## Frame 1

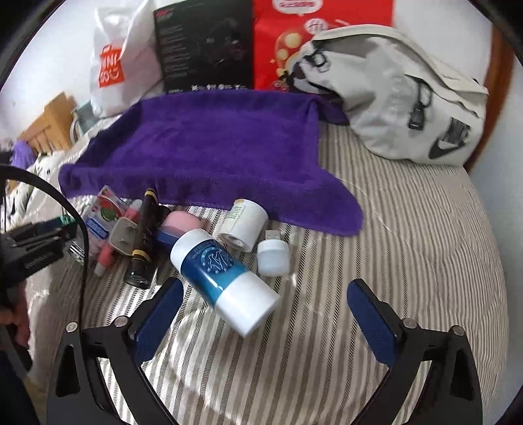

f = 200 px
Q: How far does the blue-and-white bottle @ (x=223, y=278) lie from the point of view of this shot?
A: 0.111 meters
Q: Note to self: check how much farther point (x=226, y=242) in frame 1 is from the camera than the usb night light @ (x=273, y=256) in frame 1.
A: 0.021 meters
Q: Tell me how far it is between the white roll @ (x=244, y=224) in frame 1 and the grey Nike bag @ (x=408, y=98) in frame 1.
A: 0.233 meters
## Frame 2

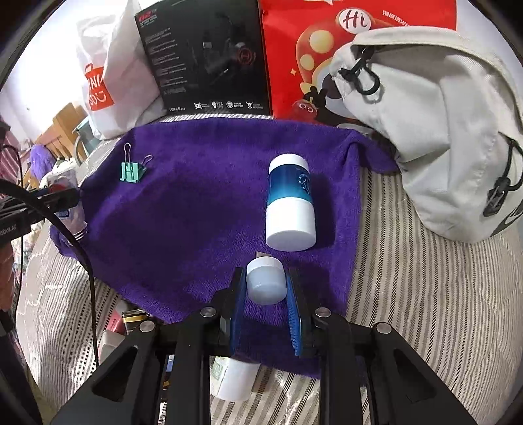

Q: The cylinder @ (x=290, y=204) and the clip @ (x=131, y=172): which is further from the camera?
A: The clip
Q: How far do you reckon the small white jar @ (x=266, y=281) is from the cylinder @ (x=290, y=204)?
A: 0.056 meters
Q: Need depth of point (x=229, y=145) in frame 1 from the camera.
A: 0.231 meters
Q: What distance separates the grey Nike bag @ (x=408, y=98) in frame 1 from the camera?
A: 0.155 meters
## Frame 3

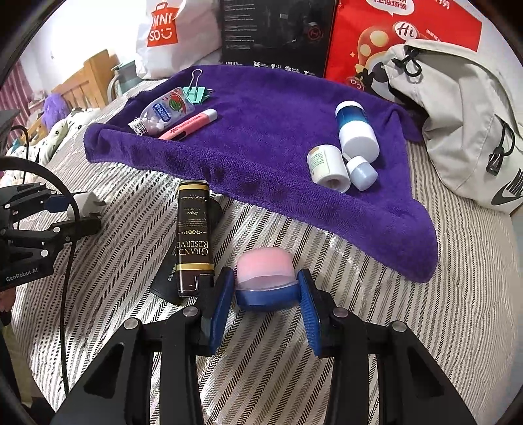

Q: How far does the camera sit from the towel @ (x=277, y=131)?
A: 0.195 meters
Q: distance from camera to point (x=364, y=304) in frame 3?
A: 0.115 meters
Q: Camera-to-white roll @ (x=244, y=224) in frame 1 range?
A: 0.143 meters
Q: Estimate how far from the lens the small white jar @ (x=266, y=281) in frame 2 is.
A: 0.104 meters
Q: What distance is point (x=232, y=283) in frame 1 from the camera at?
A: 0.109 meters
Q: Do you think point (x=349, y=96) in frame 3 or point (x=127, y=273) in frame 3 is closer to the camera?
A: Point (x=127, y=273) in frame 3
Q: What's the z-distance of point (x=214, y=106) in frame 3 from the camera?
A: 0.222 meters
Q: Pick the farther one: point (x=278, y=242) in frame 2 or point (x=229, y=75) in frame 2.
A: Point (x=229, y=75) in frame 2
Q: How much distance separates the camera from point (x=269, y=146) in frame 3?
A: 0.182 meters
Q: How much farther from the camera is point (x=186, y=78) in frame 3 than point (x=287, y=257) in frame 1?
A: 0.106 meters
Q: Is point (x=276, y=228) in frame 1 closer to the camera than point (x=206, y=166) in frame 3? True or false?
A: False
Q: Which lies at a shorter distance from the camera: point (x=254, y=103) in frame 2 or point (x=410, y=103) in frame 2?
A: Point (x=410, y=103) in frame 2
